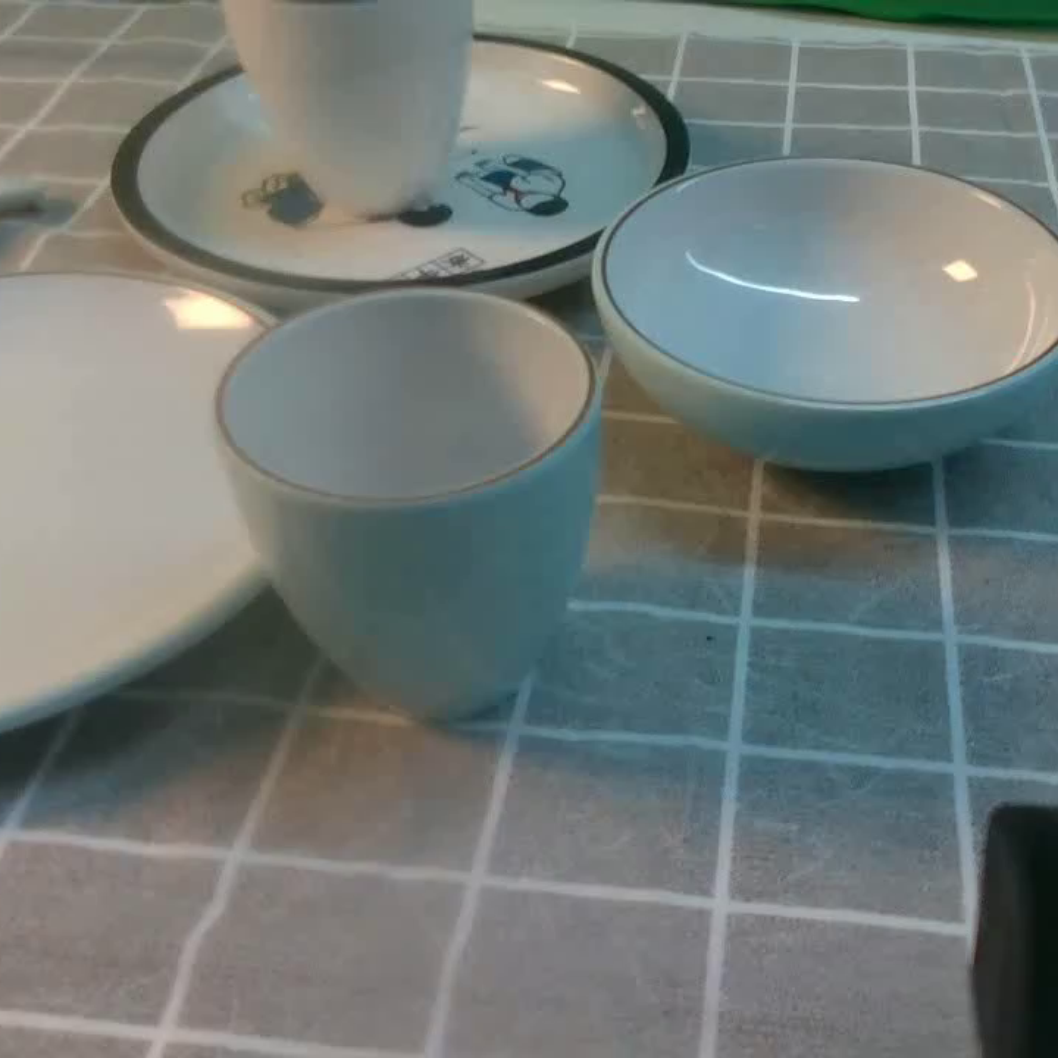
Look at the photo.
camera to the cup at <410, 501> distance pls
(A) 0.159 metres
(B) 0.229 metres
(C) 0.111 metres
B

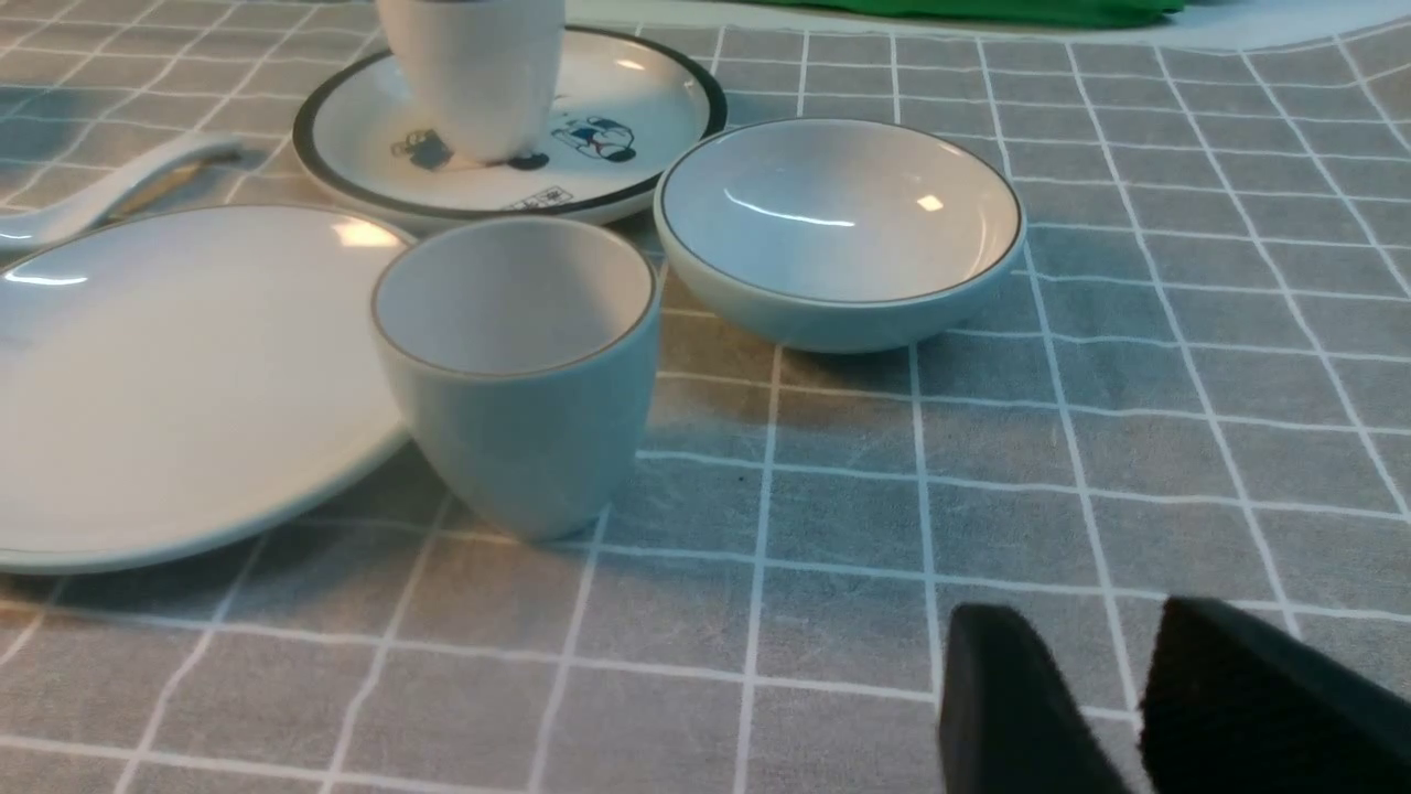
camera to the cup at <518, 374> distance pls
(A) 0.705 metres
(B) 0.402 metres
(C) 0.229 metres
C

